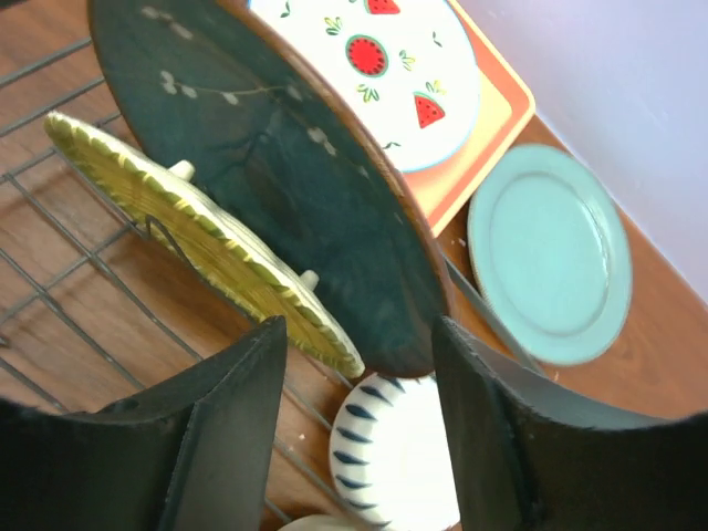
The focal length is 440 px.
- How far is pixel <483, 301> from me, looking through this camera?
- Approximately 0.386 m.
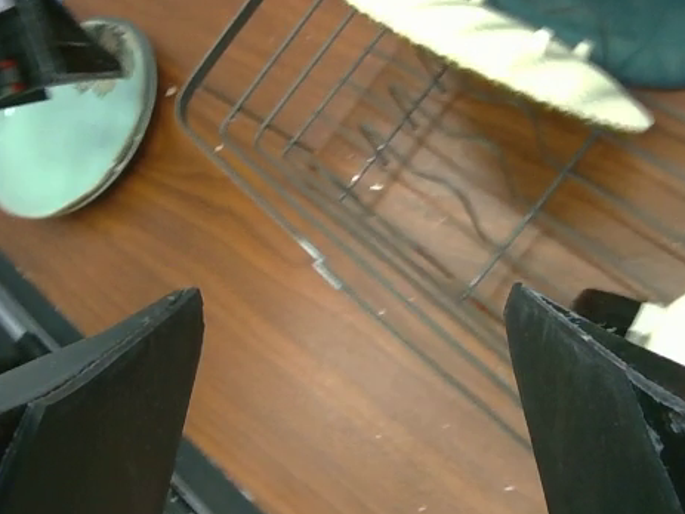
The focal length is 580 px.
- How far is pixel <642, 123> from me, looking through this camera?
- Approximately 0.252 m.
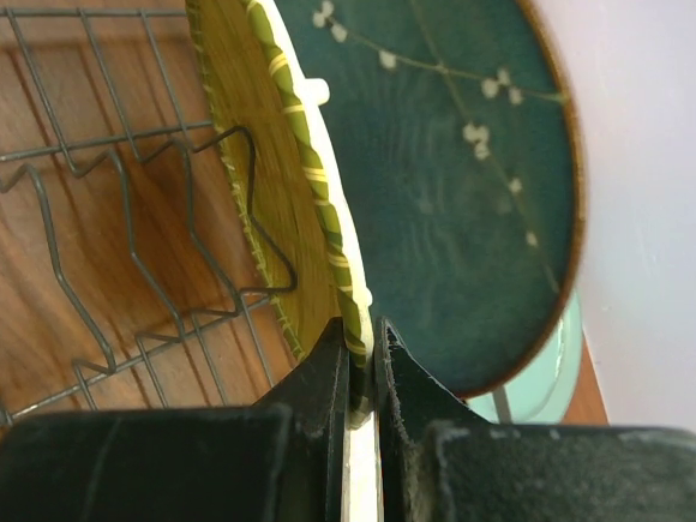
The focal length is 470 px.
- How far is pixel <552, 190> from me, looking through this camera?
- Approximately 0.138 m.
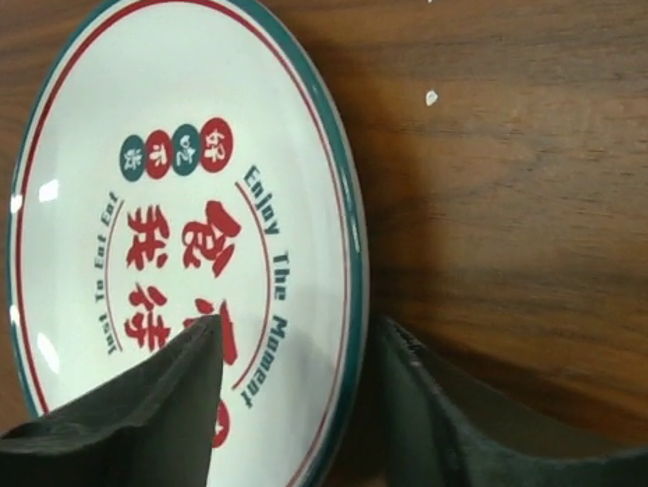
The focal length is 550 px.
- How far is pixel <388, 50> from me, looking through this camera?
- Approximately 0.145 m.
